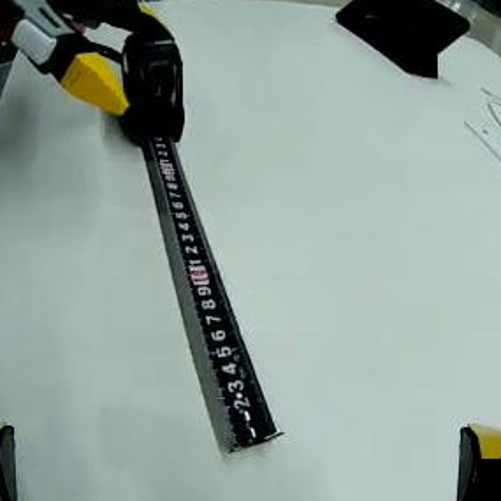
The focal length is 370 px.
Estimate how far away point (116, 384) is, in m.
0.189
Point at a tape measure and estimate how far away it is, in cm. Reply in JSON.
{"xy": [224, 366], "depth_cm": 18.8}
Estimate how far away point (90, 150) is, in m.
0.296
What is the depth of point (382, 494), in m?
0.162
